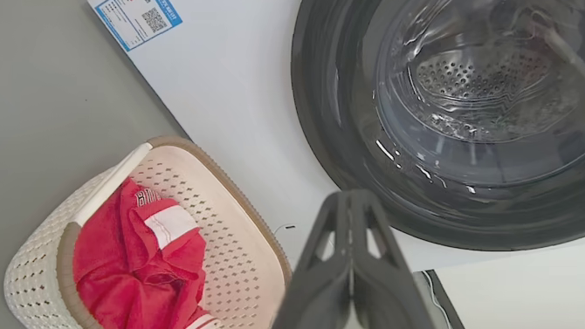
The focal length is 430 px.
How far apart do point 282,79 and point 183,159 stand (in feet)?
0.523

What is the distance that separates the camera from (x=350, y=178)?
594mm

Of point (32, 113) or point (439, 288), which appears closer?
point (32, 113)

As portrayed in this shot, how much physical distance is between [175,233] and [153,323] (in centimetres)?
9.9

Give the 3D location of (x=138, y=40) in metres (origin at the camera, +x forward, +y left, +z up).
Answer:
(0.602, 0.207, 0.168)

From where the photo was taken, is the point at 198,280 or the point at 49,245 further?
the point at 198,280

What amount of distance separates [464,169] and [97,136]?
48.2cm

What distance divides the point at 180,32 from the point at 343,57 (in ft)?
0.727

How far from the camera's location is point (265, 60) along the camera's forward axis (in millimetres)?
556

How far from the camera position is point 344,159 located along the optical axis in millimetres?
583

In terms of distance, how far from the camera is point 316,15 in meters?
0.470

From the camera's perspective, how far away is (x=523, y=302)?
1.394m

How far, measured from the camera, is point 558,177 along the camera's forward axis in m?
0.518

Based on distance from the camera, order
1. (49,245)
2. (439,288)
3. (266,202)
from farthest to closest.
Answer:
(439,288) > (266,202) > (49,245)

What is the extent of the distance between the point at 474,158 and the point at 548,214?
0.122 metres

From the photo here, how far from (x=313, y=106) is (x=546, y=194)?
33.0 centimetres

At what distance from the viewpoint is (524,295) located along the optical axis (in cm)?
137.7

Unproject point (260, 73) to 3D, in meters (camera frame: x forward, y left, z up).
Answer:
(0.570, 0.042, 0.120)

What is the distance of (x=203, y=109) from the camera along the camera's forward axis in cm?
64.1

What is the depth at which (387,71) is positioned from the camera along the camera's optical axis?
522 millimetres

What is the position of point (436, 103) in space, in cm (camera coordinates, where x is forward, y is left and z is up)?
(55.2, -19.1, 8.2)

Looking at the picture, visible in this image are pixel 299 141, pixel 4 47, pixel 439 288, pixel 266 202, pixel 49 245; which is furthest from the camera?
pixel 439 288
